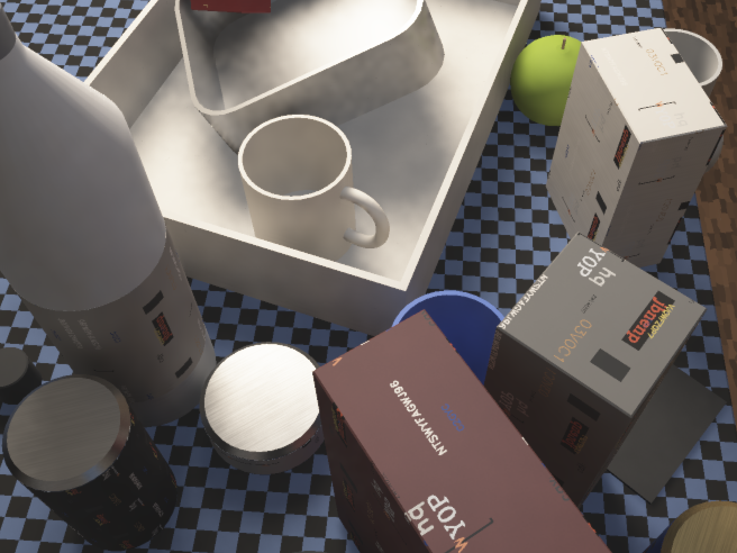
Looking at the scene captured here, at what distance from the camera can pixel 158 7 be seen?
70.1cm

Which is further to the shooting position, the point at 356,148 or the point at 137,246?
the point at 356,148

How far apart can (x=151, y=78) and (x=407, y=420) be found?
1.627 ft

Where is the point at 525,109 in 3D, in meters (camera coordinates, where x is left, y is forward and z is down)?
(-0.133, 0.684, -0.142)

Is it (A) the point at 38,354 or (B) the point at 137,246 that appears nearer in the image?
(B) the point at 137,246

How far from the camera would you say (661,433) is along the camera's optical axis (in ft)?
1.795

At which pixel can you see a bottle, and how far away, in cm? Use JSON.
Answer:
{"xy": [65, 210], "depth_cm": 37.2}

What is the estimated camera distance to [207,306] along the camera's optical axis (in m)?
0.616

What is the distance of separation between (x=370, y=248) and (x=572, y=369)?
1.022 feet

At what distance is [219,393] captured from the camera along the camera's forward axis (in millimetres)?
537

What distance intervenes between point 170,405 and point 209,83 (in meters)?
0.288

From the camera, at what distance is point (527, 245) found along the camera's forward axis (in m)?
0.640

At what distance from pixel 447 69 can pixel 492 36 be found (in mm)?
63

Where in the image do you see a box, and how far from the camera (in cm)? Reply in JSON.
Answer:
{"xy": [585, 359], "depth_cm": 34.7}

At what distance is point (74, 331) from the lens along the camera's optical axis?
452 mm

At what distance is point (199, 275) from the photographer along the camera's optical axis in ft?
2.041

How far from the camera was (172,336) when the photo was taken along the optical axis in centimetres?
49.7

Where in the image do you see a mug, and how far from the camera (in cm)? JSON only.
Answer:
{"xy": [302, 170], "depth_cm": 64.6}

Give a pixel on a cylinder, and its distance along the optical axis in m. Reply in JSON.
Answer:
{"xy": [10, 374], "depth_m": 0.557}

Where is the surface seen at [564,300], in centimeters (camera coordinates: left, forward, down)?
(-8.9, 36.3, 1.1)

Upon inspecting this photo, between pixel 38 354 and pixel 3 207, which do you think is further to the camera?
pixel 38 354
